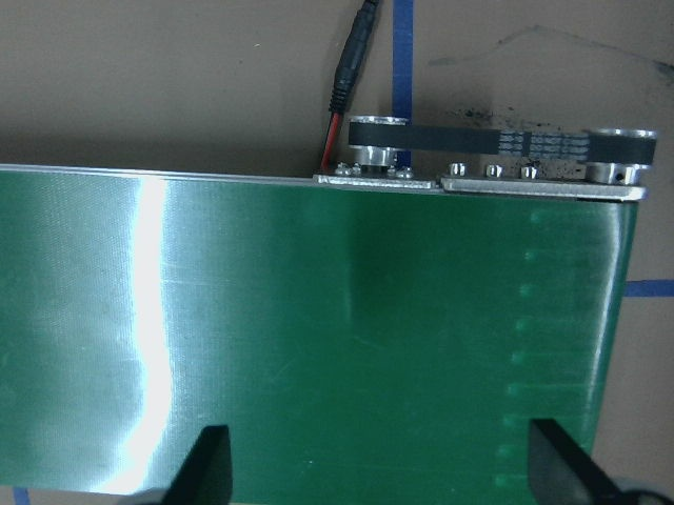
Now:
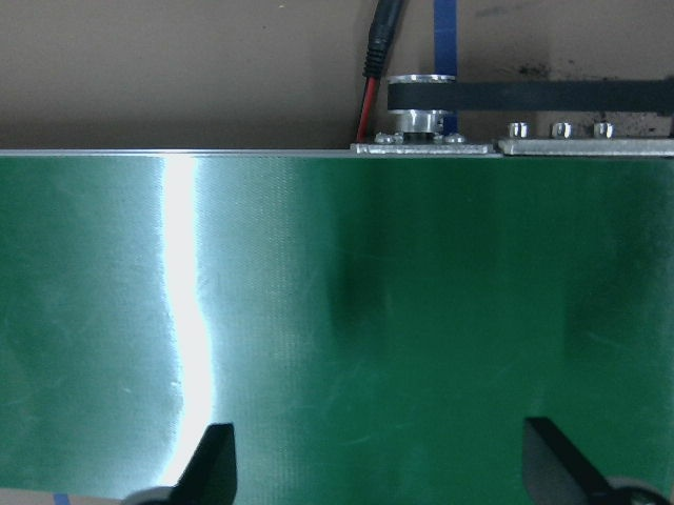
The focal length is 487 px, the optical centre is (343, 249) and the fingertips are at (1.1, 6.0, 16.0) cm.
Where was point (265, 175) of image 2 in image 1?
[234, 197]
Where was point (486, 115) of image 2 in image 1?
[434, 152]
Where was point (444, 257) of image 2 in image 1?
[392, 277]
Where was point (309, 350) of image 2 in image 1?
[271, 355]
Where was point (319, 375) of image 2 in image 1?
[280, 378]
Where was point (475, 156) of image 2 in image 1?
[419, 190]
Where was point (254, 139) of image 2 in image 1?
[226, 162]
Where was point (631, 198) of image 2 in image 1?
[548, 232]
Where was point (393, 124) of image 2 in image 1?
[353, 157]
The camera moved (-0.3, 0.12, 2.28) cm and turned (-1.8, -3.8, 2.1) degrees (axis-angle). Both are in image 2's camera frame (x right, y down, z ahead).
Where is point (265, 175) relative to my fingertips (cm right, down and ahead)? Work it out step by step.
Match in image 1: (234, 197)
Lens distortion: small
Corrected for the turn = (234, 197) rotated by (1.8, 3.8, -2.1) degrees = (265, 186)
Disparity in y = 186 - 175 = 11 px
Pixels from centre = 186 - 249 = -63 px
Depth = (focal length × move down - pixels from centre × move ahead) / disparity = (487 × 0.12 - (-63) × 2.28) / 11 = (58.44 - (-143.64)) / 11 = 202.08 / 11 = 18.4 cm
Right of the camera = (x - centre x) × depth / focal length = (265 - 343) × 18.4 / 487 = -2.9 cm
Down from the camera = (y - centre y) × depth / focal length = (175 - 249) × 18.4 / 487 = -2.8 cm
Offset = (right, down, depth) - fingertips = (-2.9, -2.8, 18.4) - (1.1, 6.0, 16.0) = (-4.0, -8.8, 2.4) cm
Would closing now pinch that exact spot? no
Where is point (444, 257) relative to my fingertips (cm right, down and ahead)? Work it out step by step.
Match in image 1: (392, 277)
Lens distortion: small
Corrected for the turn = (392, 277) rotated by (1.8, 3.8, -2.1) degrees = (426, 259)
Disparity in x = 426 - 444 = -18 px
Pixels from centre = 426 - 343 = 83 px
Depth = (focal length × move right - pixels from centre × move ahead) / disparity = (487 × (-0.3) - 83 × 2.28) / (-18) = (-146.1 - 189.24) / (-18) = -335.34 / (-18) = 18.6 cm
Right of the camera = (x - centre x) × depth / focal length = (444 - 343) × 18.6 / 487 = 3.9 cm
Down from the camera = (y - centre y) × depth / focal length = (257 - 249) × 18.6 / 487 = 0.3 cm
Offset = (right, down, depth) - fingertips = (3.9, 0.3, 18.6) - (1.1, 6.0, 16.0) = (2.8, -5.7, 2.6) cm
Would closing now pinch that exact spot? no
